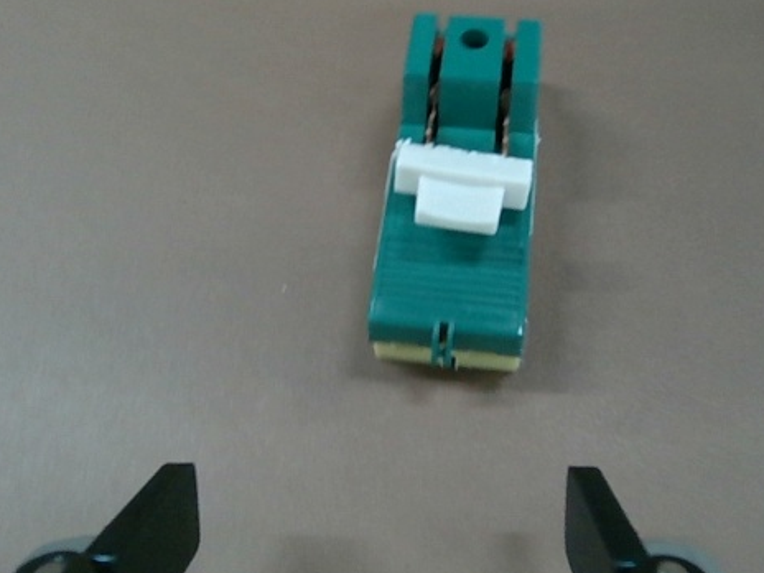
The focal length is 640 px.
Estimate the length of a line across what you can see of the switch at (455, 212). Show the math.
Real size ≈ 10.9 cm
Edge pixels: (443, 368), (471, 16)
Apparent size = √((471 − 443)² + (368 − 16)²) = 353 px
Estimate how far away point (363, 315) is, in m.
0.205
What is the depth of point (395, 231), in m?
0.184
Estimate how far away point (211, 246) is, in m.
0.219
